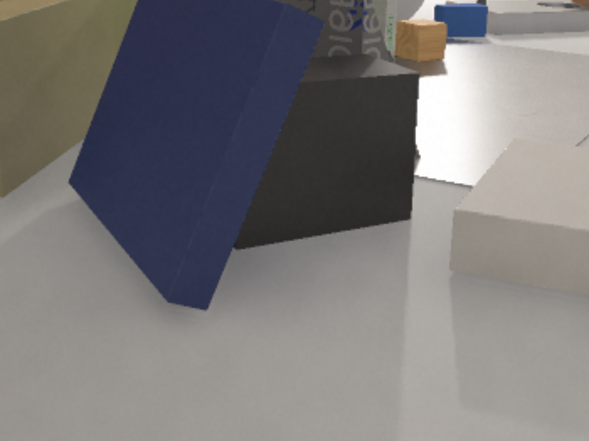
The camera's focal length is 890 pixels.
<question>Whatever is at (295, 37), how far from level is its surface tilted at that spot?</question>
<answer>90°</answer>
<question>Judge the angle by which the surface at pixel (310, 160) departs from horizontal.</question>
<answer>90°</answer>
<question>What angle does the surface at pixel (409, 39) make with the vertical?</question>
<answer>0°</answer>
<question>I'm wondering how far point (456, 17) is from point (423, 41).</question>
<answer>142 mm</answer>
